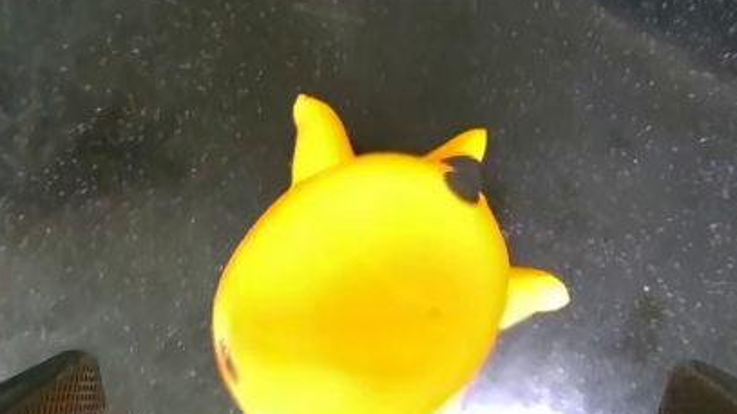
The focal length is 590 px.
**Estimate the distance from the camera to the round yellow toy located at column 359, row 288. (Unit: cm)**
Estimated at 10.5 centimetres.

**Estimate the distance from the camera to the surface at column 632, row 306. (Unit: cm)**
Estimated at 23.1 centimetres.

**Estimate the distance from the camera to the surface at column 26, row 203. (Unit: cm)**
Estimated at 25.4 centimetres.

**Estimate the distance from the camera to the surface at column 258, row 275. (Unit: cm)**
Estimated at 11.1 centimetres.

**Estimate the distance from the camera to the surface at column 200, row 239. (Unit: cm)**
Estimated at 24.7 centimetres.

**Estimate the distance from the camera to the surface at column 551, row 82. (Unit: cm)**
Estimated at 23.6 centimetres.

